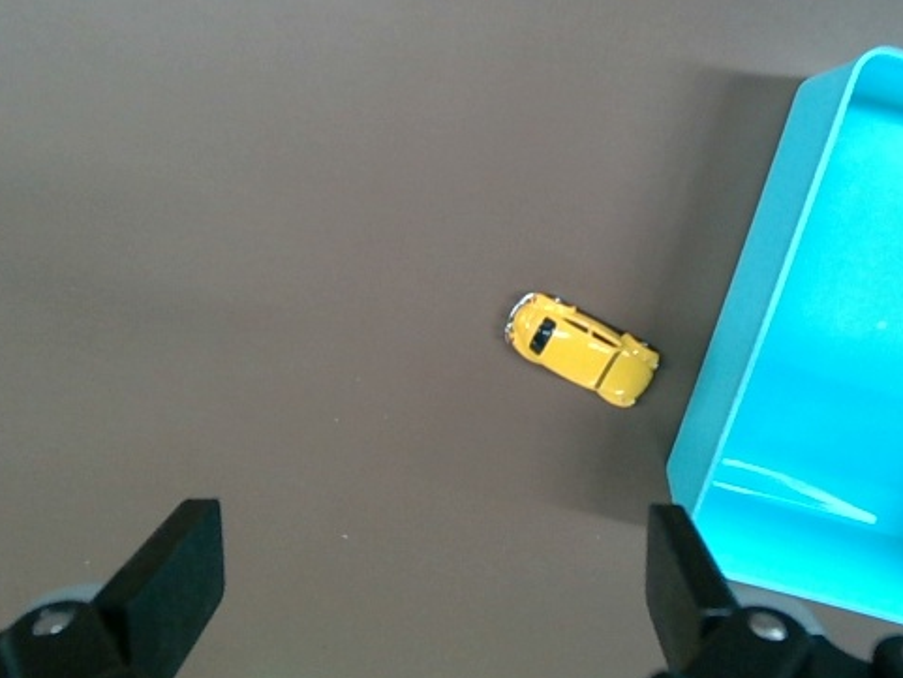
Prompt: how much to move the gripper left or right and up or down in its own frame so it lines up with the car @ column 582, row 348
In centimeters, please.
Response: It's 8 cm to the right and 4 cm down.

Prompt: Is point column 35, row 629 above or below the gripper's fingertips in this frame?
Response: In the frame, point column 35, row 629 is below the gripper's fingertips.

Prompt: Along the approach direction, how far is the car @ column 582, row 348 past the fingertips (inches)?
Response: I'd say 13 in.

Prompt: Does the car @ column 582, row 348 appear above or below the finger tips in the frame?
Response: In the frame, the car @ column 582, row 348 is above the finger tips.

